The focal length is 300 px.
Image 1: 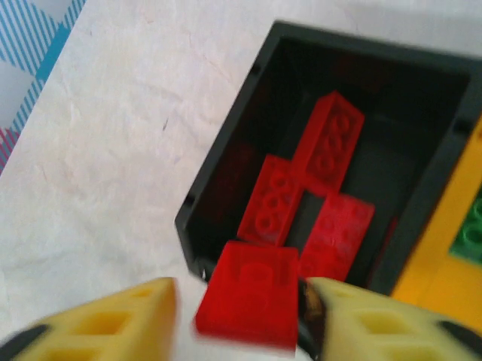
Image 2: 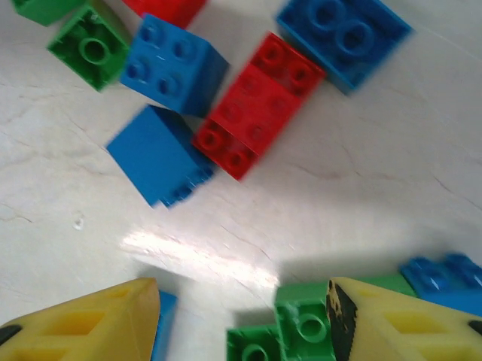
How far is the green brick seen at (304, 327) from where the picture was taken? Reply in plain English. The distance from the camera to the green brick seen at (304, 327) is 144 mm.
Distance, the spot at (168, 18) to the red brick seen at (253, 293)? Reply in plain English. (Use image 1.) A straight line from the spot at (168, 18) to the red brick seen at (253, 293) would be 335 mm long.
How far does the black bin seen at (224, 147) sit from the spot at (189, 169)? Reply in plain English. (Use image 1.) Straight-line distance, the spot at (189, 169) to the black bin seen at (224, 147): 107 mm.
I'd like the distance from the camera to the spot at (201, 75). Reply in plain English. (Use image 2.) Seen from the camera, the spot at (201, 75) lies at a depth of 129 mm.
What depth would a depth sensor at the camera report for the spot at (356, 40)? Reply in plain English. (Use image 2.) From the lens, the spot at (356, 40) is about 124 mm away.
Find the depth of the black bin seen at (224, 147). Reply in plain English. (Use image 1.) The distance from the camera to the black bin seen at (224, 147) is 180 mm.
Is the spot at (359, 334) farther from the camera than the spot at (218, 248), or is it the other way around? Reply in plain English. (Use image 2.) Comparing how far the spot at (359, 334) and the spot at (218, 248) are from the camera, the farther is the spot at (218, 248).
